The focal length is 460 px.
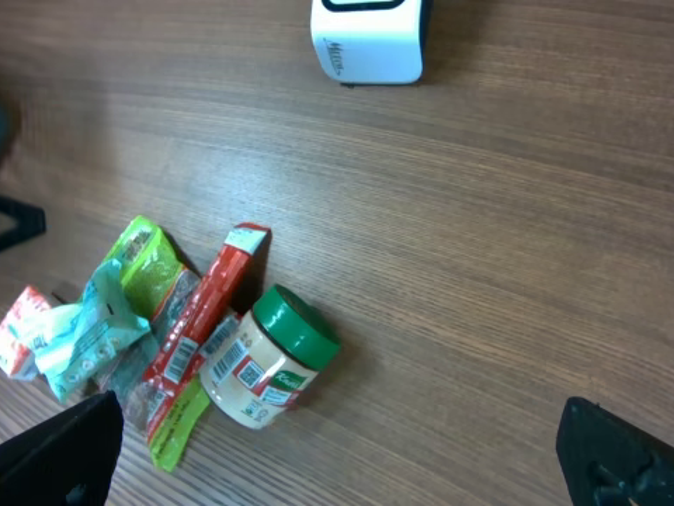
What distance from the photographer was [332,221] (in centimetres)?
38.0

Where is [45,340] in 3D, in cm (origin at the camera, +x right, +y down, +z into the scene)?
(-24.4, 7.4, 38.1)

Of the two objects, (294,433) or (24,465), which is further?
(294,433)

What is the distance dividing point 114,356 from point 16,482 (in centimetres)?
34.6

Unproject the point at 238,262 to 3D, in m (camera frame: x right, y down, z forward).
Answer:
(-0.081, 0.008, 0.375)

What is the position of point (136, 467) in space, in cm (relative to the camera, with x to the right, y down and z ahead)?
(-16.7, 17.9, 37.9)

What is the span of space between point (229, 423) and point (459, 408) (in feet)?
0.590

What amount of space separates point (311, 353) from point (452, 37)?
293 millimetres

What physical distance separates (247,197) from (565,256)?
0.869ft

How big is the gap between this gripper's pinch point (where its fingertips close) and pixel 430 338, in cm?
24.7

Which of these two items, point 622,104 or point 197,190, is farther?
point 197,190

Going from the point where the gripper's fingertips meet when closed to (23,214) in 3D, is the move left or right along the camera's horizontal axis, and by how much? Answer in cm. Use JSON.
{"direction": "left", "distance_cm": 17.6}

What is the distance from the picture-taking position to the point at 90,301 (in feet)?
1.201

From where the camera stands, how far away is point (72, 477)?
80mm

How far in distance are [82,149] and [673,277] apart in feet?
1.826

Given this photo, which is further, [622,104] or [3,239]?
[622,104]

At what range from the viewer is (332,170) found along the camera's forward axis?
1.290 feet

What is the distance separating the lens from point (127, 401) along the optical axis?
374 millimetres

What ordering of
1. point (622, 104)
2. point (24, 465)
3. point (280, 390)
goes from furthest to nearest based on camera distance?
point (622, 104) > point (280, 390) > point (24, 465)

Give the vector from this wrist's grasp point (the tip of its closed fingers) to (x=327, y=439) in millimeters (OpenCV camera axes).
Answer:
(-7, 103, 241)

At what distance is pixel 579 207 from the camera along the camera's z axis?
1.058ft

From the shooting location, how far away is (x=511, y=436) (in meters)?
0.298

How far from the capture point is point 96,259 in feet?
1.484

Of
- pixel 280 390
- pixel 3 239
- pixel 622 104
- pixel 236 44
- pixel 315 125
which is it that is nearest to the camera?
pixel 3 239

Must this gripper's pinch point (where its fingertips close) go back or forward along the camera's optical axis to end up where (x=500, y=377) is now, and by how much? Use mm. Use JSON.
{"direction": "forward", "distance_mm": 215}

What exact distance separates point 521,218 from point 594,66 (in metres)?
0.134

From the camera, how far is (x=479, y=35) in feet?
1.258
